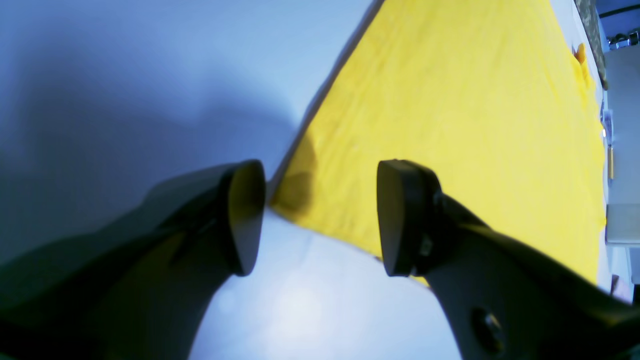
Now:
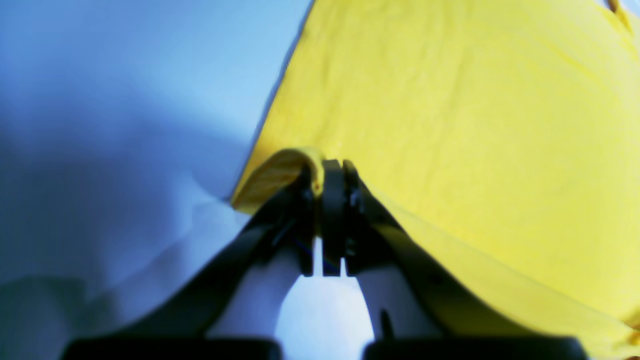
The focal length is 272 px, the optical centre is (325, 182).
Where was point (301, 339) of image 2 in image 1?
[346, 255]
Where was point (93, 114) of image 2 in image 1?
out of view
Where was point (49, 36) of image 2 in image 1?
out of view
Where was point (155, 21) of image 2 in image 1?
out of view
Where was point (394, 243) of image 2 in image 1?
on the gripper
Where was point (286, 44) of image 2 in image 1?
out of view
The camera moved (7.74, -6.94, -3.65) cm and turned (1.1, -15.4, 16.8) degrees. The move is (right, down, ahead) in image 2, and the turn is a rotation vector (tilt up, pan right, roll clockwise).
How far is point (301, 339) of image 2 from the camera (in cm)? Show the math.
Same point in image 1: (346, 255)
Lens distortion: small
With the camera's turn undone = (346, 255) rotated by (-1.1, 15.4, -16.8) degrees = (446, 245)
Shift in x = 446 - 301 = 145 px
Pixels from centre = 446 - 325 = 121 px
Depth = (focal length * move right - pixels from centre * move ahead) / shift = (272 * 7.74 - 121 * (-3.65)) / 145 = (2105.28 - (-441.65)) / 145 = 2546.93 / 145 = 17.6 cm
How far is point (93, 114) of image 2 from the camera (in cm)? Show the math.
Same point in image 1: out of view, so can't triangulate
Depth: about 17.5 cm
